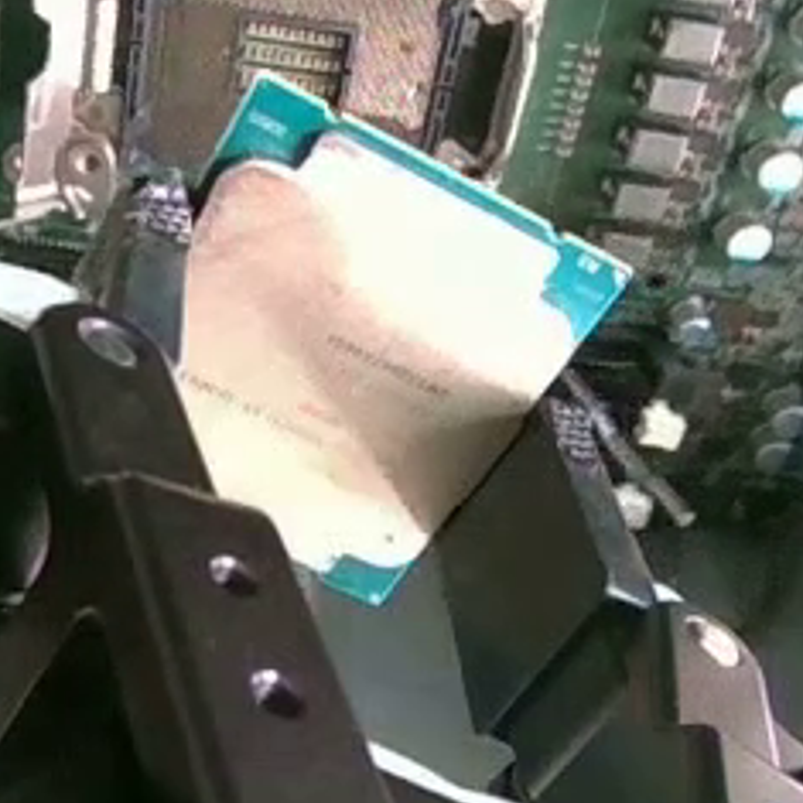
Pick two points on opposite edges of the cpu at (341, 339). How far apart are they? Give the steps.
True span ≈ 4.2 cm
Edge pixels: (190, 244), (508, 443)
Apparent span = √((508 - 190)² + (443 - 244)²) = 375 px
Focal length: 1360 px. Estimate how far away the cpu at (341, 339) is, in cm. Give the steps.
Depth = focal length × true span / apparent span = 1360 × 4.2 / 375 = 15.2 cm
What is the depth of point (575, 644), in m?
0.133
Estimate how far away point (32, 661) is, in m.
0.096
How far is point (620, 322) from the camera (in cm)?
27.6
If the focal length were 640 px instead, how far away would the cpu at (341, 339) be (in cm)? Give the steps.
Depth = focal length × true span / apparent span = 640 × 4.2 / 375 = 7.2 cm
